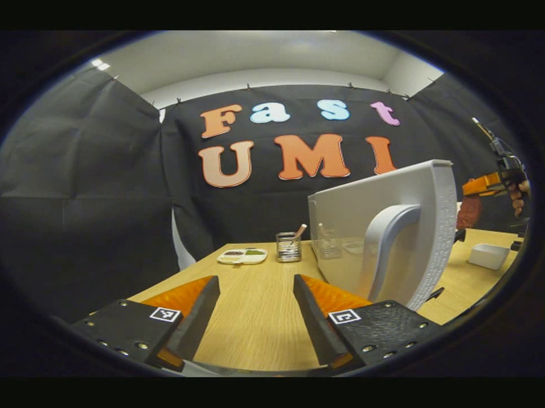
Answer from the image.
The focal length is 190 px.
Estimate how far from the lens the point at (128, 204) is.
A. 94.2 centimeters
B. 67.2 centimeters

B. 67.2 centimeters

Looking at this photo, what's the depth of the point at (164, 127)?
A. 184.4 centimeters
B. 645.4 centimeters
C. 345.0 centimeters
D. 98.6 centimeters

D. 98.6 centimeters

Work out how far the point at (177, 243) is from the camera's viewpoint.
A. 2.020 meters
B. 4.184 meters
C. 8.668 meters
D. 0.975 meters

D. 0.975 meters

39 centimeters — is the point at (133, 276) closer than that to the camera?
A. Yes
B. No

B. No

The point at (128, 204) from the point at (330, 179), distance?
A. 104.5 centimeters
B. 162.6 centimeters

A. 104.5 centimeters

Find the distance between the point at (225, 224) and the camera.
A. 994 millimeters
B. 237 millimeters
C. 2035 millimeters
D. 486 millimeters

A. 994 millimeters

